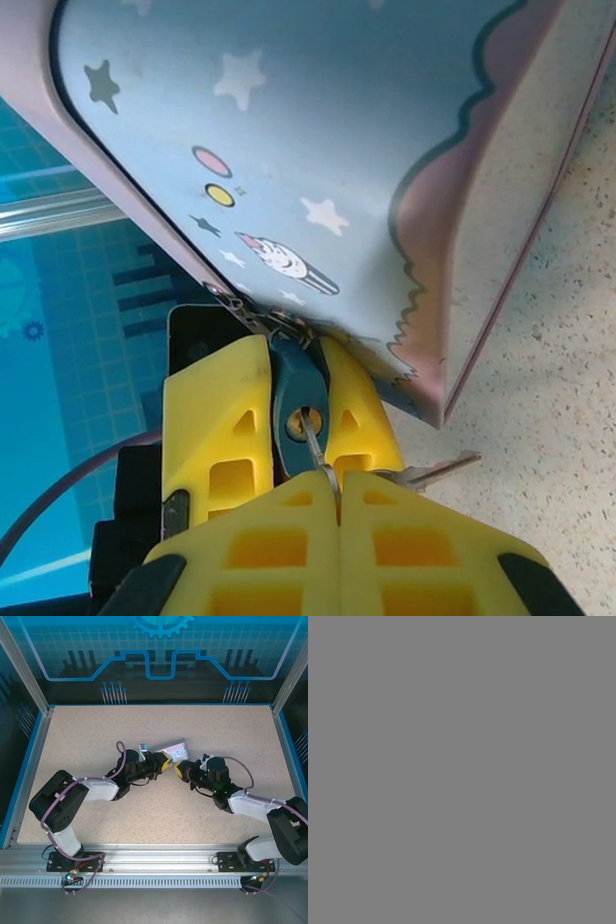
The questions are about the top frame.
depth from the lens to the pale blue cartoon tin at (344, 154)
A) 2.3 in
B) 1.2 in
A

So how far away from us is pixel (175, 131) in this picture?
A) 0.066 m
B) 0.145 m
A

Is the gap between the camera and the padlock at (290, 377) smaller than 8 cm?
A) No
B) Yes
A

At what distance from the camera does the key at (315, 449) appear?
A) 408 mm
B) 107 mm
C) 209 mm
B

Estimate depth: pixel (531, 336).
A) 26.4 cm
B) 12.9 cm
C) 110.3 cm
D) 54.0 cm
A

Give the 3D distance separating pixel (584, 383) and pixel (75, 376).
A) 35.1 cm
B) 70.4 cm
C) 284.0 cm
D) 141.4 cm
B

